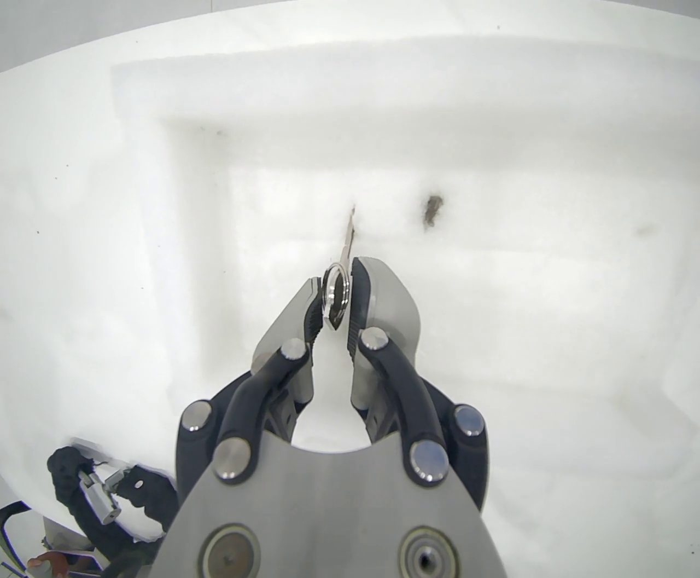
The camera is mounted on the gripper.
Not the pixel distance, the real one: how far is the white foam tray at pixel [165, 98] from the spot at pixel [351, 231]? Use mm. 110 mm
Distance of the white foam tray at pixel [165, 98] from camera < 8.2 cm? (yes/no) no
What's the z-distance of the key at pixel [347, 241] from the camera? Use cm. 12.6 cm
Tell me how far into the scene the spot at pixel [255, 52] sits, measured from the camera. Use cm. 11.7 cm
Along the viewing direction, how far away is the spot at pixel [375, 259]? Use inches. 4.7 in
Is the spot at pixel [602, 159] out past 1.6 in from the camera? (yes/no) yes
